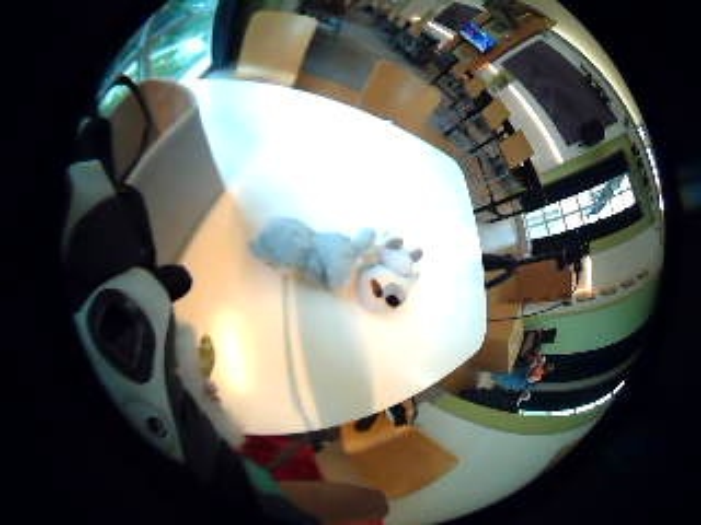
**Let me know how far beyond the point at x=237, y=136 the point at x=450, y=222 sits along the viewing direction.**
The gap is 0.214 m.

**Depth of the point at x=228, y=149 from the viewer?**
Roughly 0.232 m.

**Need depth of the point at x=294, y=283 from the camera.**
Approximately 0.256 m.

